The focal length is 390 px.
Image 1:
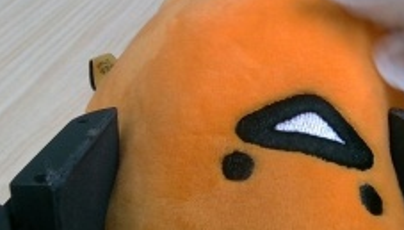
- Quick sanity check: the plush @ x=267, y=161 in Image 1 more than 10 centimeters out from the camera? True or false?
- False.
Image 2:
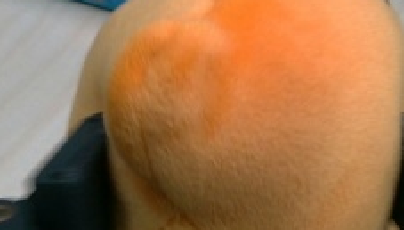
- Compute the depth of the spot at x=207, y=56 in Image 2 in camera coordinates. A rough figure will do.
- 7 centimeters.
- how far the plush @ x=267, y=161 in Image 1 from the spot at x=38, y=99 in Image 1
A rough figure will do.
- 17 centimeters.
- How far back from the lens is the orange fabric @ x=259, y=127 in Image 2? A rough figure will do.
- 7 centimeters.
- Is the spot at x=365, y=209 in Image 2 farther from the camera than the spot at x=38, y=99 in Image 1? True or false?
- False.
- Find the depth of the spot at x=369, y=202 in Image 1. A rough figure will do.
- 8 centimeters.
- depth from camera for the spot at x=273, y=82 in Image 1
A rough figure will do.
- 8 centimeters.
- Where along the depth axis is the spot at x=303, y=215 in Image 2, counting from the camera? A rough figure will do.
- 7 centimeters.
